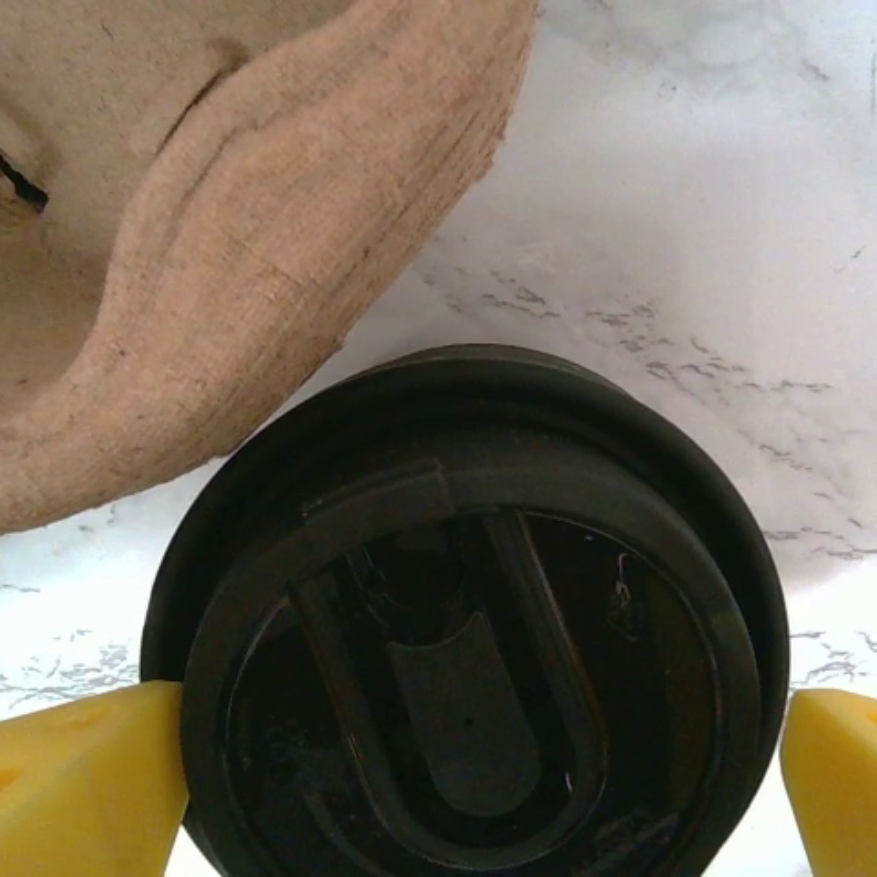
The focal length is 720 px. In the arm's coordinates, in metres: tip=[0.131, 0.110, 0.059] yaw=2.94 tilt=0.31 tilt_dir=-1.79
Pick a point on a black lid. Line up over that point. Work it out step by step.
Black lid: pixel (455, 622)
Where the gripper would land: (489, 717)
Error right in the picture ≈ -0.004 m
Error up in the picture ≈ 0.015 m
Picture right, in the arm's axes = (cos(yaw), sin(yaw)) = (cos(2.94), sin(2.94)) = (-0.980, 0.200)
Picture up, in the arm's axes = (-sin(yaw), cos(yaw)) = (-0.200, -0.980)
Move = error right × picture right + error up × picture up = -0.004 × (-0.980, 0.200) + 0.015 × (-0.200, -0.980) = (0.001, -0.015) m
Target = tip + move = (0.131, 0.110) + (0.001, -0.015) = (0.132, 0.095) m
Distance to move = √(0.001² + (-0.015)²) = 0.015 m
Lined up to begin with (within 0.02 m)? 0.015 < 0.02, so yes
